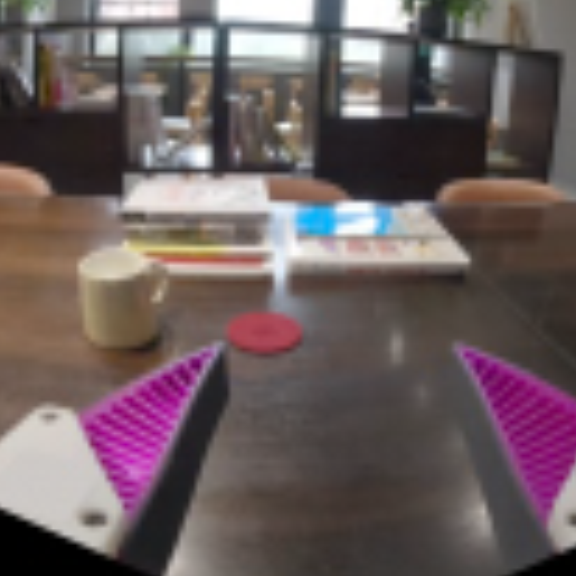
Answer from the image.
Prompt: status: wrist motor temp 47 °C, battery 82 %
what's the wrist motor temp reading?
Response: The wrist motor temp is 47 °C.

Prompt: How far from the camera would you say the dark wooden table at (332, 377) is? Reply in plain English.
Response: Looks like 512 mm.

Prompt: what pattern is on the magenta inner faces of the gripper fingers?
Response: parallel ridges or stripes

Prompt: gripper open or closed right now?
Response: open

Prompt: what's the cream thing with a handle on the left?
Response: a mug

